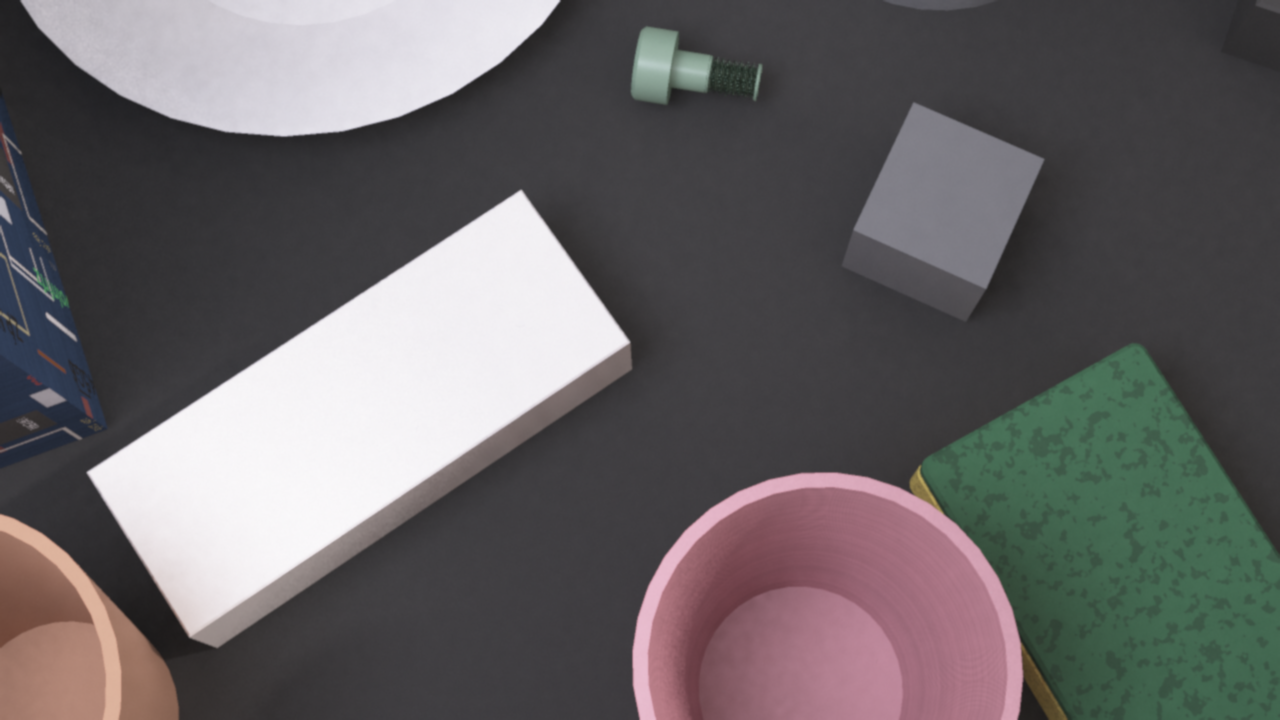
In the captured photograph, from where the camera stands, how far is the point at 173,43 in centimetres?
46.7

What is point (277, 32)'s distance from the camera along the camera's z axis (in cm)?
47.3

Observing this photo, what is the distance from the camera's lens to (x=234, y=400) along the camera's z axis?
0.426 meters

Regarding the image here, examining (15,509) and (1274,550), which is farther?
(15,509)

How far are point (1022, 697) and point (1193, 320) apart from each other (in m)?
0.106

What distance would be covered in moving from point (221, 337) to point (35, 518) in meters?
0.064

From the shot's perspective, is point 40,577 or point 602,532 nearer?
point 40,577

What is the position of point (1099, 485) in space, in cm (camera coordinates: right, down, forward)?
(10.8, 3.0, 42.2)

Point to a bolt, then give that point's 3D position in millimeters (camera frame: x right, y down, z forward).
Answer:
(684, 70), at (11, -74, 461)

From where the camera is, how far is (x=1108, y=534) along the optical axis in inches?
16.50

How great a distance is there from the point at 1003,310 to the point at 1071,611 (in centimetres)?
8.3

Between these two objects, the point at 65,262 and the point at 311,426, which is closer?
the point at 311,426

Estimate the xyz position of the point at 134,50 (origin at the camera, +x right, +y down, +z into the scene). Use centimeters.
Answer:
(-13.0, -8.0, 46.3)

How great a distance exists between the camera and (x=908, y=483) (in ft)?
1.469

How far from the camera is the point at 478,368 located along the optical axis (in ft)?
1.403

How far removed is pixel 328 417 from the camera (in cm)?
42.5

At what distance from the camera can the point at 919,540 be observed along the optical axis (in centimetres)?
38.0

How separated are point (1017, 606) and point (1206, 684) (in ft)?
0.150
